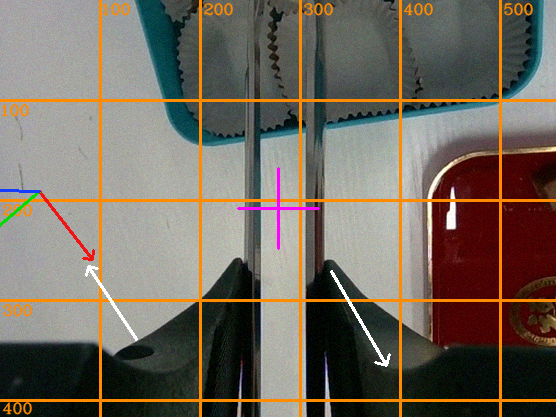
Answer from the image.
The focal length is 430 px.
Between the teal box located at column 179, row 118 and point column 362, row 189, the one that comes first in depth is the teal box located at column 179, row 118.
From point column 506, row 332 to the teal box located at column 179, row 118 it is 25.9 centimetres.
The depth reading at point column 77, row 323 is 39.5 centimetres.
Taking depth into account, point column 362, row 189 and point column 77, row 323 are 29.0 centimetres apart.
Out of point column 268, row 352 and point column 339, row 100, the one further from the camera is point column 268, row 352.
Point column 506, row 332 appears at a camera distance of 29.1 centimetres.
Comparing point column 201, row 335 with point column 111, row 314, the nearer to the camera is point column 201, row 335.
